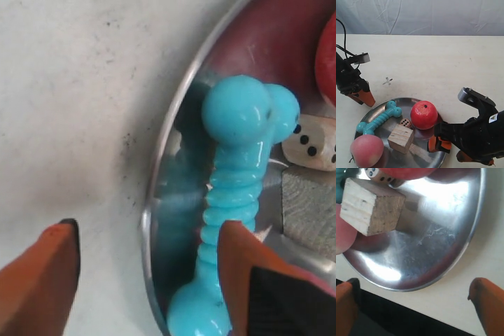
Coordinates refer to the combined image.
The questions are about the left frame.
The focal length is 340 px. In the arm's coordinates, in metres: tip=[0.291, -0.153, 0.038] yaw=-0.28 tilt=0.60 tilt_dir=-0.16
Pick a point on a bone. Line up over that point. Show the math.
Bone: pixel (237, 160)
Where the gripper would land: (100, 203)
Error right in the picture ≈ 0.055 m
Error up in the picture ≈ 0.017 m
Picture right, in the arm's axes = (cos(yaw), sin(yaw)) = (cos(-0.28), sin(-0.28)) = (0.961, -0.276)
Picture up, in the arm's axes = (-sin(yaw), cos(yaw)) = (0.276, 0.961)
Move = error right · picture right + error up · picture up = 0.055 · (0.961, -0.276) + 0.017 · (0.276, 0.961) = (0.058, 0.001) m
Goal = tip + move = (0.291, -0.153) + (0.058, 0.001) = (0.349, -0.152) m
Length of the move = √(0.058² + 0.001²) = 0.058 m
Lined up to begin with (within 0.02 m)? 0.058 ≥ 0.02, so no
